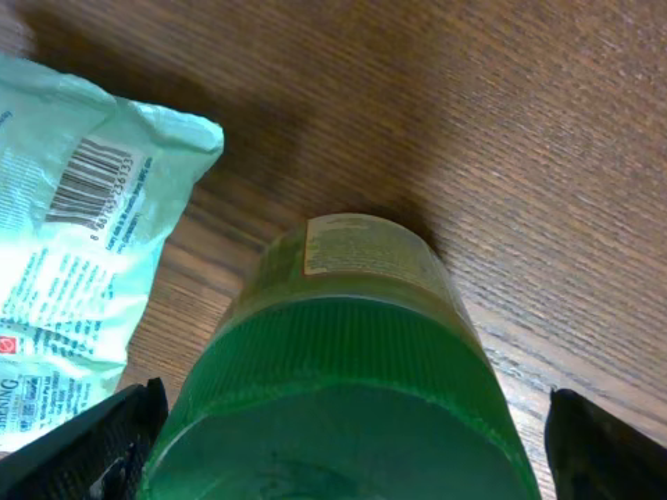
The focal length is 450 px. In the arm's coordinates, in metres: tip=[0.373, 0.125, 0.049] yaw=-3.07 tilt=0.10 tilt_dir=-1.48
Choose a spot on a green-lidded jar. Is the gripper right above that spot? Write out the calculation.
Green-lidded jar: pixel (341, 407)
Spot straight below the gripper: (345, 296)
Offset right in the picture ≈ -0.001 m
Offset up in the picture ≈ 0.020 m (as if seen from straight overhead; perspective puts the point's pixel below the landing spot)
Picture right, in the arm's axes = (cos(yaw), sin(yaw)) = (cos(-3.07), sin(-3.07)) = (-0.997, -0.072)
Picture up, in the arm's axes = (-sin(yaw), cos(yaw)) = (0.072, -0.997)
Move = offset right × picture right + offset up × picture up = -0.001 × (-0.997, -0.072) + 0.020 × (0.072, -0.997) = (0.002, -0.020) m
Goal = tip + move = (0.373, 0.125) + (0.002, -0.020) = (0.375, 0.105) m
Distance to move = √(0.002² + (-0.020)²) = 0.02010 m
Lined up (within 0.02 m)? 0.02010 ≥ 0.02, so no
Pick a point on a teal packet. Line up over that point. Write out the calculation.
Teal packet: pixel (53, 167)
Spot straight below the gripper: (345, 296)
Offset right in the picture ≈ -0.069 m
Offset up in the picture ≈ 0.048 m
Picture right, in the arm's axes = (cos(yaw), sin(yaw)) = (cos(-3.07), sin(-3.07)) = (-0.997, -0.072)
Picture up, in the arm's axes = (-sin(yaw), cos(yaw)) = (0.072, -0.997)
Move = offset right × picture right + offset up × picture up = -0.069 × (-0.997, -0.072) + 0.048 × (0.072, -0.997) = (0.072, -0.043) m
Goal = tip + move = (0.373, 0.125) + (0.072, -0.043) = (0.445, 0.082) m
Distance to move = √(0.072² + (-0.043)²) = 0.084 m
Lined up before moving (within 0.02 m)? 0.084 ≥ 0.02, so no
